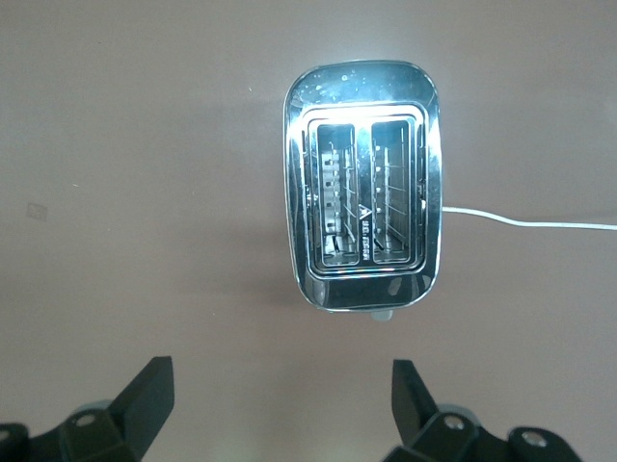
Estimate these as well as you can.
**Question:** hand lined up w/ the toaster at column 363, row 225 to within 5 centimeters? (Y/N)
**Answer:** N

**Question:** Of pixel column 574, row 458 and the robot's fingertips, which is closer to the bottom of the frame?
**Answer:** Pixel column 574, row 458 is nearer the bottom of the frame than the robot's fingertips.

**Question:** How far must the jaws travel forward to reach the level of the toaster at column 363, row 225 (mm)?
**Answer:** Still 217 millimeters.

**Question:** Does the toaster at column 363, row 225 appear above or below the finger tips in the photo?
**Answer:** In the photo, the toaster at column 363, row 225 is above the finger tips.

